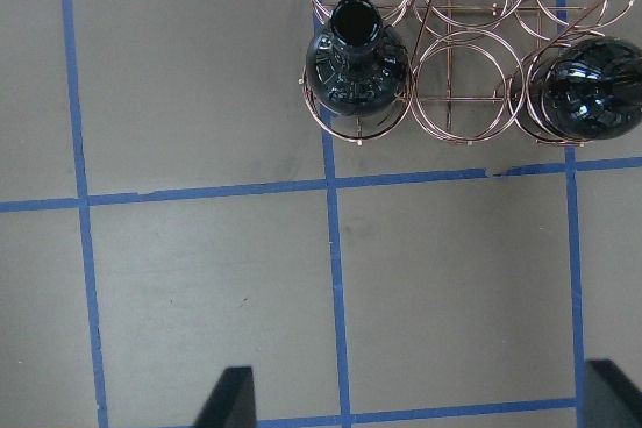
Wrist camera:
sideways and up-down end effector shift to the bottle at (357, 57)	Left: 0.022 m and up: 0.112 m
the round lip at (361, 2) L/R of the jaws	Left
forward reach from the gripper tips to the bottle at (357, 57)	0.150 m
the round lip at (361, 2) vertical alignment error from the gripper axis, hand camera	Up: 0.136 m
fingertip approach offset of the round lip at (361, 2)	0.126 m
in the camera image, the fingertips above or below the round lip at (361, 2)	Below
